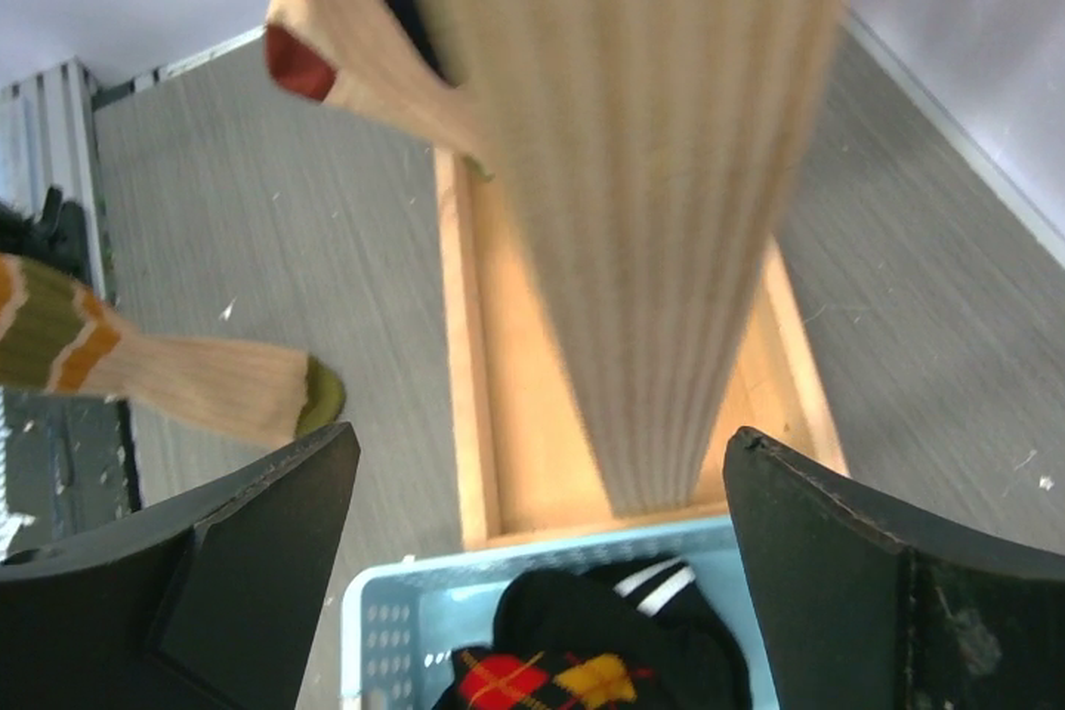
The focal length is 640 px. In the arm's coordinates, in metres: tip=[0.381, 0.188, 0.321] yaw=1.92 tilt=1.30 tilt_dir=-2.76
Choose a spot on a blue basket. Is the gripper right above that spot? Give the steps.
Blue basket: pixel (417, 605)
Going straight down, the gripper lands at: (592, 573)
Offset right in the picture ≈ -0.118 m
Offset up in the picture ≈ -0.017 m
Picture right, in the arm's axes = (cos(yaw), sin(yaw)) = (cos(1.92), sin(1.92)) = (-0.342, 0.940)
Picture up, in the arm's axes = (-sin(yaw), cos(yaw)) = (-0.940, -0.342)
Move = offset right · picture right + offset up · picture up = -0.118 · (-0.342, 0.940) + (-0.017) · (-0.940, -0.342) = (0.056, -0.105) m
Target = tip + move = (0.381, 0.188) + (0.056, -0.105) = (0.437, 0.083) m
Distance to move = √(0.056² + (-0.105)²) = 0.119 m
Lined up (within 0.02 m)? 0.119 ≥ 0.02, so no
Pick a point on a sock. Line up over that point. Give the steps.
Sock: pixel (25, 333)
Going straight down, the gripper lands at: (592, 573)
Offset right in the picture ≈ -0.262 m
Offset up in the picture ≈ 0.094 m
Picture right, in the arm's axes = (cos(yaw), sin(yaw)) = (cos(1.92), sin(1.92)) = (-0.342, 0.940)
Picture up, in the arm's axes = (-sin(yaw), cos(yaw)) = (-0.940, -0.342)
Move = offset right · picture right + offset up · picture up = -0.262 · (-0.342, 0.940) + 0.094 · (-0.940, -0.342) = (0.001, -0.278) m
Target = tip + move = (0.381, 0.188) + (0.001, -0.278) = (0.382, -0.090) m
Distance to move = √(0.001² + (-0.278)²) = 0.278 m
Already lined up (within 0.02 m)? 0.278 ≥ 0.02, so no
